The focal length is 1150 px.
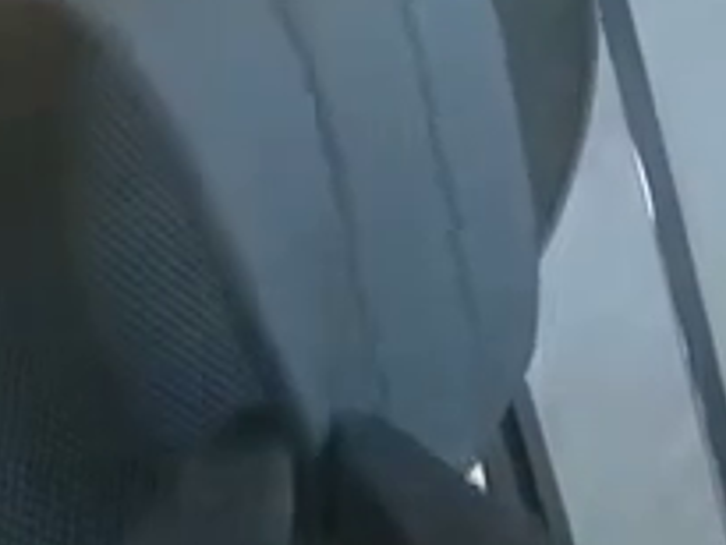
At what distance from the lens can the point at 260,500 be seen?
0.088 meters

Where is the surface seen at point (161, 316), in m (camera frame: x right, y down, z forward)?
(-0.020, 0.004, 0.112)

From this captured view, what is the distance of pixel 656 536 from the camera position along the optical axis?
1.836m

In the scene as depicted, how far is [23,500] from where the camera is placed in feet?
0.385

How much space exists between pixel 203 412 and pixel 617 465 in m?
1.709

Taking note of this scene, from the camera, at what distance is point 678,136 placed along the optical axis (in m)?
1.807

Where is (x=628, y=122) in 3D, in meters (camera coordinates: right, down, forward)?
(0.373, -0.216, 1.732)

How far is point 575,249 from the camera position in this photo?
166.8cm

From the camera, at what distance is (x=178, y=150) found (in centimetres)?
10.7

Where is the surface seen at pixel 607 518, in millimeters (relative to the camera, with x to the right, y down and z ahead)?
(350, 362, 1751)

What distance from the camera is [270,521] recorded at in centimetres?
8.7

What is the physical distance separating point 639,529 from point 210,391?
5.859 feet

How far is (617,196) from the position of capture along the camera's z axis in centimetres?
172.3

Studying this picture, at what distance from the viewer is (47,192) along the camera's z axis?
0.372ft

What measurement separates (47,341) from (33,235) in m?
0.011
